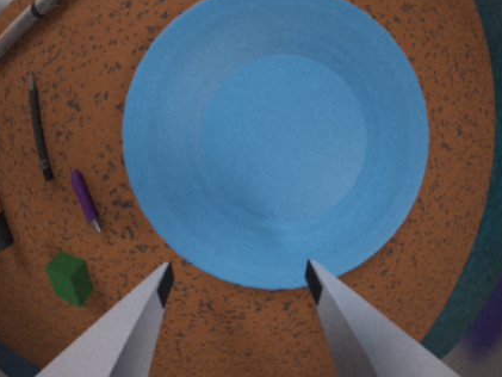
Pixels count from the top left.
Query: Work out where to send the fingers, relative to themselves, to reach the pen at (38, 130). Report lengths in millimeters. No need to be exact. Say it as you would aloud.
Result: Left one hundred forty-three millimetres / up eighty-six millimetres / forward twenty-four millimetres.
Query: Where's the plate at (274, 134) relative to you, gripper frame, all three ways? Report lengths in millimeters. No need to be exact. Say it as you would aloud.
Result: Right nineteen millimetres / up sixty-seven millimetres / forward twenty-four millimetres.
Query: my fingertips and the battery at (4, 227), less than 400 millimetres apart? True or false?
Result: True.
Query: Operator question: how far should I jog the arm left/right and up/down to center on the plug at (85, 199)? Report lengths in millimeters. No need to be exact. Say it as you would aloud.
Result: Left one hundred millimetres / up thirty-three millimetres.
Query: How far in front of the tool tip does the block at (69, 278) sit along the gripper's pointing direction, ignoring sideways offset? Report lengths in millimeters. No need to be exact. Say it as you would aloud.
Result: Five millimetres.
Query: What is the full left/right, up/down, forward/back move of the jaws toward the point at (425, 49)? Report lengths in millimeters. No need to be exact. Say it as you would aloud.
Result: Right one hundred thirty-five millimetres / up one hundred forty-six millimetres / forward twenty-seven millimetres.
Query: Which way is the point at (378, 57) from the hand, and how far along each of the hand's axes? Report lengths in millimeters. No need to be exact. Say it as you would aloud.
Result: Right seventy-five millimetres / up one hundred sixteen millimetres / forward twelve millimetres.
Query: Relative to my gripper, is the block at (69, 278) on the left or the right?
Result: Left.
